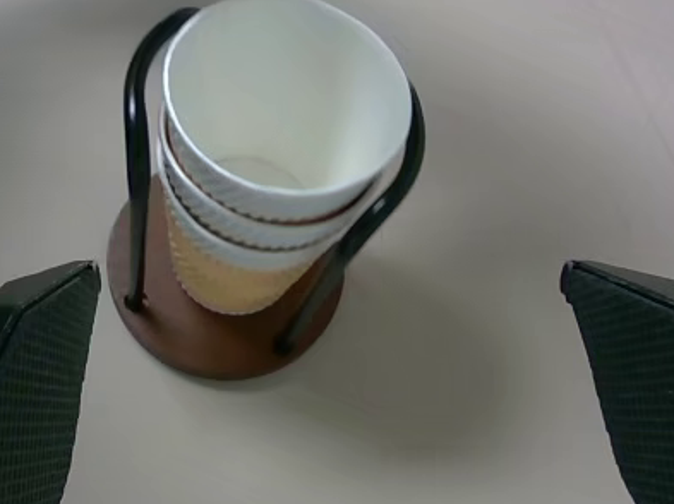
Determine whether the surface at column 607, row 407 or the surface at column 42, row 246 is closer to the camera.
surface at column 607, row 407
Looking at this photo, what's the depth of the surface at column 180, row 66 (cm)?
18.2
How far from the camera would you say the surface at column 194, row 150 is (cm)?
16.5
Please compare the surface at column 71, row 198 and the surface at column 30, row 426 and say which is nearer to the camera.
surface at column 30, row 426
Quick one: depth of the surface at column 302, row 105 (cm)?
21.9
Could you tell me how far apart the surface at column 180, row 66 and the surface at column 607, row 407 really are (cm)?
13.6
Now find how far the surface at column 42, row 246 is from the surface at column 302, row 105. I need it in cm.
13.9
